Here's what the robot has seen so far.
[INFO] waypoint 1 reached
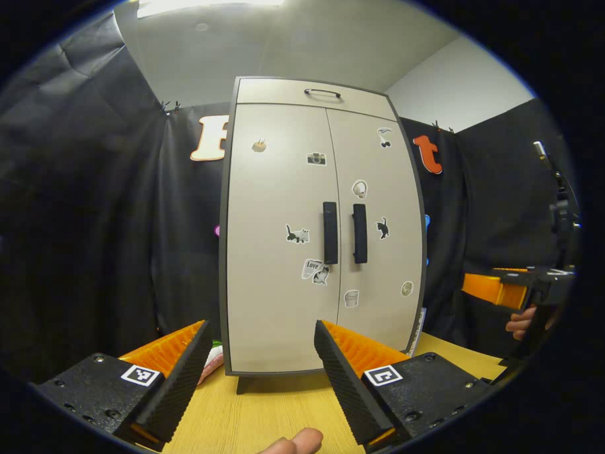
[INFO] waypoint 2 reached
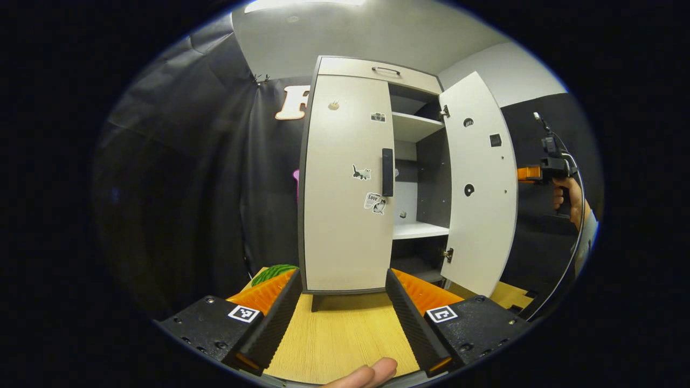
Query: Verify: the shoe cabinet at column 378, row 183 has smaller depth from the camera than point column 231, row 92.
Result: yep
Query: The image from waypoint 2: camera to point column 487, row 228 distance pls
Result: ~344 mm
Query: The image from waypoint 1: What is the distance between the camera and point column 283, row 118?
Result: ~485 mm
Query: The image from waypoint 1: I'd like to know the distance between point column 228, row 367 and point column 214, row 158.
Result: ~882 mm
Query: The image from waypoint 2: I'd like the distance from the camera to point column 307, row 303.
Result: ~517 mm
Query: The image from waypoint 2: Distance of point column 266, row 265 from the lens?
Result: ~831 mm
